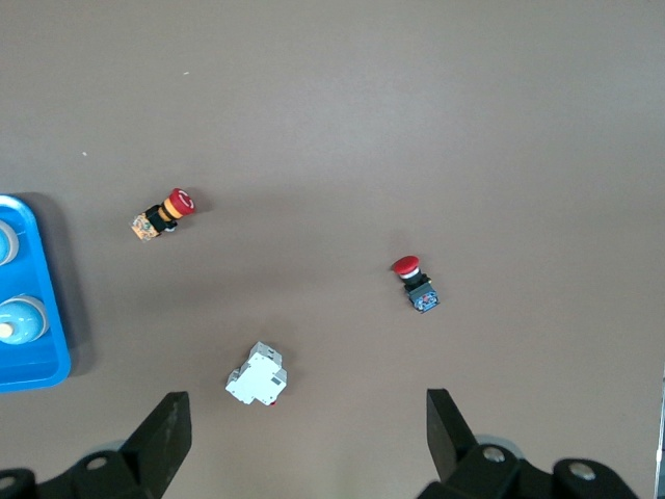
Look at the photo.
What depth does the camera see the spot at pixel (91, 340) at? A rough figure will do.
Approx. 569 mm

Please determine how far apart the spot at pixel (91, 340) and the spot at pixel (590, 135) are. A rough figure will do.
Approx. 766 mm

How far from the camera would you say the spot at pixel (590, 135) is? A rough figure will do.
Approx. 564 mm

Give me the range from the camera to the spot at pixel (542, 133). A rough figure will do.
Approx. 557 mm

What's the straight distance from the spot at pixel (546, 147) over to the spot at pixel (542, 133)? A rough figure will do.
Approx. 20 mm

